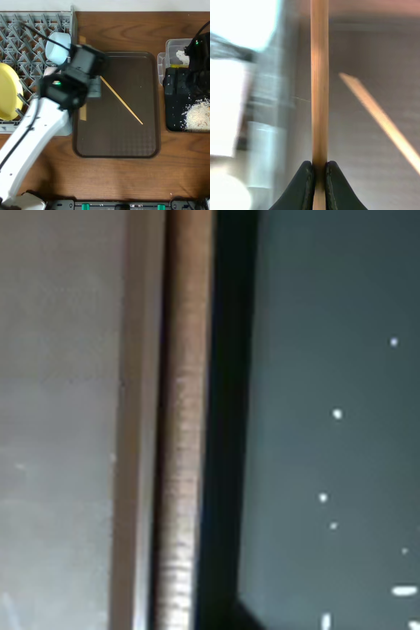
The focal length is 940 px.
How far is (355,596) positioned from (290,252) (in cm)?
10.8

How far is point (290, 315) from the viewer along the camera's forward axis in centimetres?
29.0

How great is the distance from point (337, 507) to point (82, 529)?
0.081 meters

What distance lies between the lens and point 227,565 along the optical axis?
300 millimetres

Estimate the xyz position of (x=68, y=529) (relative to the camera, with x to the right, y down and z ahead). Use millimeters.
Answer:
(-47, 36, 305)

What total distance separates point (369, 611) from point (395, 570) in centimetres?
1.5

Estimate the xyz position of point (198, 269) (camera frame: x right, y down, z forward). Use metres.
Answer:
(-0.004, -0.047, 0.292)

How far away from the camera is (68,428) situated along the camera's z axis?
0.987 feet

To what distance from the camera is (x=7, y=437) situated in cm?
30.3

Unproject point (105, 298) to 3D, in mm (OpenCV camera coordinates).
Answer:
(-34, -39, 295)

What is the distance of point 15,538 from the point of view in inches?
12.09

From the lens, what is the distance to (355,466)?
293mm

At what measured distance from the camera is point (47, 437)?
302 mm

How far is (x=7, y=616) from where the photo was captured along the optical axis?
311mm

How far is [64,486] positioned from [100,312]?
57mm

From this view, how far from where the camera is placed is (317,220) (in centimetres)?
28.5

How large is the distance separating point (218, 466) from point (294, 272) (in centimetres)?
6.4
